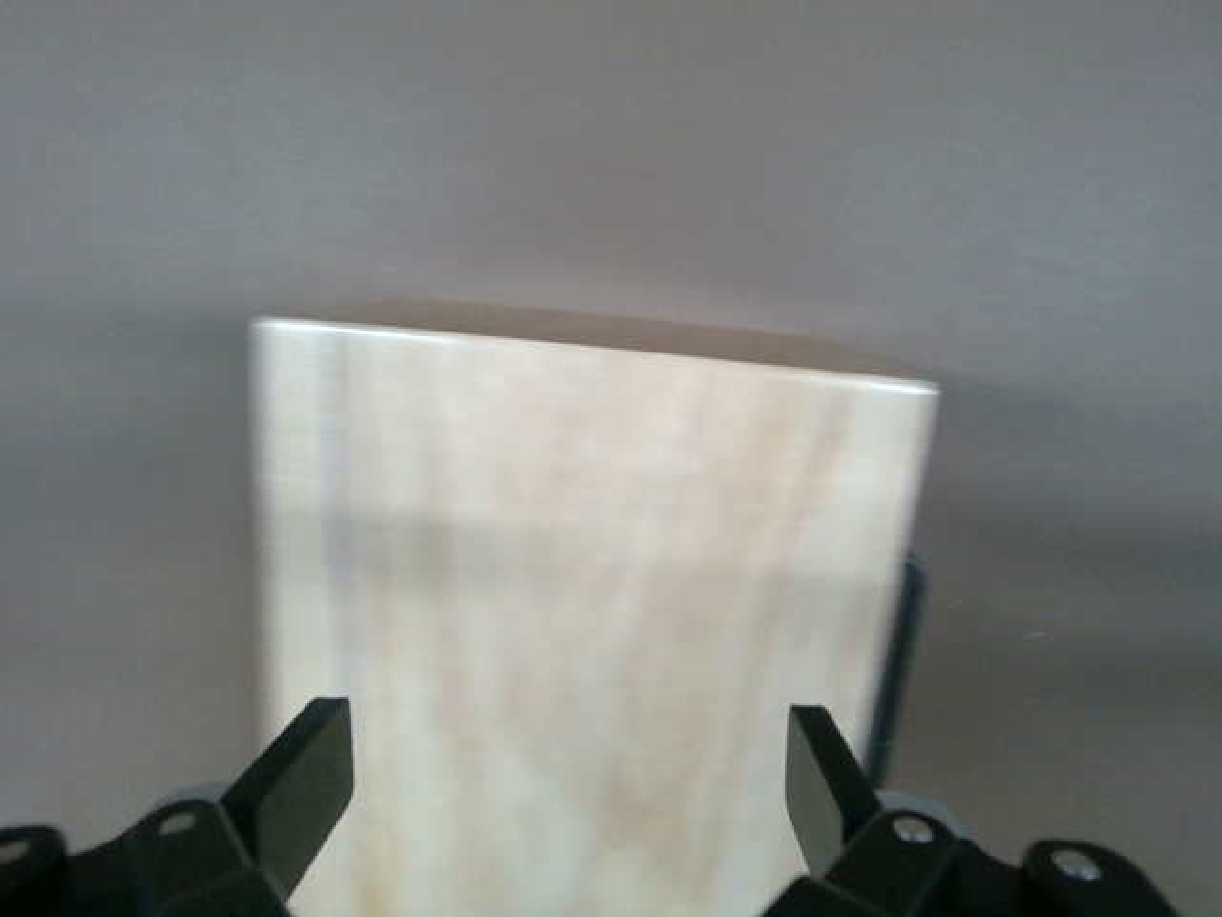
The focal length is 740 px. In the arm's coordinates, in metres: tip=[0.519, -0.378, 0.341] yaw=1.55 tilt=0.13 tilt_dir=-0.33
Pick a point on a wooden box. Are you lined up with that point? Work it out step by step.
Wooden box: pixel (590, 610)
Spot straight below the gripper: (604, 549)
Error right in the picture: about -0.006 m
Error up in the picture: about -0.026 m
Picture right, in the arm's axes = (cos(yaw), sin(yaw)) = (cos(1.55), sin(1.55)) = (0.021, 1.000)
Picture up, in the arm's axes = (-sin(yaw), cos(yaw)) = (-1.000, 0.021)
Move = error right * picture right + error up * picture up = -0.006 * (0.021, 1.000) + (-0.026) * (-1.000, 0.021) = (0.026, -0.007) m
Target = tip + move = (0.519, -0.378) + (0.026, -0.007) = (0.545, -0.385) m
Length of the move = sqrt(0.026^2 + (-0.007)^2) = 0.027 m
Lined up (within 0.02 m)? 0.027 >= 0.02, so no
